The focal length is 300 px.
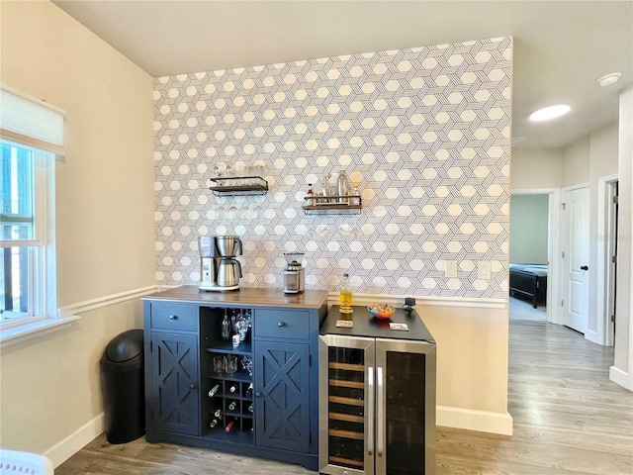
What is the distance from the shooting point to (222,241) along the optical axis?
7.57ft

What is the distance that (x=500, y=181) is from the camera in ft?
7.04

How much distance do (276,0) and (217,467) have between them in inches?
115

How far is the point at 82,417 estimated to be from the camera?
204 centimetres

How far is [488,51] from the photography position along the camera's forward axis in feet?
7.07

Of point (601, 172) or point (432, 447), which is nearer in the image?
point (432, 447)

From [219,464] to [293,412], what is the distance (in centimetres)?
60

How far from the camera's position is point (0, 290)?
1.68m

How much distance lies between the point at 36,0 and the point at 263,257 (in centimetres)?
213

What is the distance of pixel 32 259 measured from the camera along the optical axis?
5.98 feet

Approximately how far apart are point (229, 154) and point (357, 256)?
4.62 ft

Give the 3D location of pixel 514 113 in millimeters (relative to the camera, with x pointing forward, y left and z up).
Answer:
(3512, -2351, 1472)

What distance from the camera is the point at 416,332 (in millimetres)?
1765

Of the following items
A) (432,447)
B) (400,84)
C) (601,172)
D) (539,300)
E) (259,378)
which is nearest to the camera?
(432,447)

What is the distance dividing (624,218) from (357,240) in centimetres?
268

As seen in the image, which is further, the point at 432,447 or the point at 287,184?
the point at 287,184

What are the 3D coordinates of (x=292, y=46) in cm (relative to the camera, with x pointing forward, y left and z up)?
(225, 18, 145)

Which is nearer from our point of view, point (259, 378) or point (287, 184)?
point (259, 378)

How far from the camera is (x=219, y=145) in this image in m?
2.60

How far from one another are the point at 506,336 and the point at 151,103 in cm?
353

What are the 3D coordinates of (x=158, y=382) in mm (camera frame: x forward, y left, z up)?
(2072, 1104, -1014)

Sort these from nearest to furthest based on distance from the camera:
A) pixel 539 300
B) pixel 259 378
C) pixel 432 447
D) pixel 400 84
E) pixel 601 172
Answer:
pixel 432 447
pixel 259 378
pixel 400 84
pixel 601 172
pixel 539 300

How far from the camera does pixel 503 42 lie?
213 centimetres
